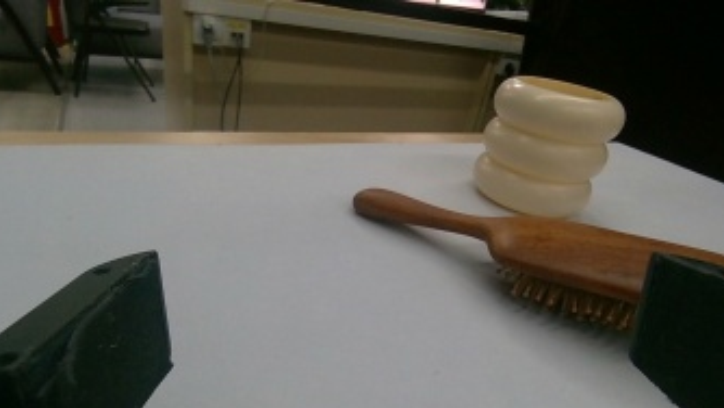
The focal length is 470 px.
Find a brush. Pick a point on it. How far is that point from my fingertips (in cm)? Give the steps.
Where the fingertips would meet: at (391, 269), depth ~ 11.2 cm
Brush: at (573, 265), depth ~ 25.2 cm
Forward = object depth - fingertip depth = 25.2 - 11.2 = 14.0 cm
Right of the fingertips ~ 11.1 cm
Down from the fingertips ~ 0.1 cm
Straight-line distance = sqrt(forward**2 + right**2 + down**2) = sqrt(14.0**2 + 11.1**2 + 0.1**2) = 17.9 cm
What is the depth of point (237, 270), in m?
0.268
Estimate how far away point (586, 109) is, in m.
0.349
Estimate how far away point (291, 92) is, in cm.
161.0
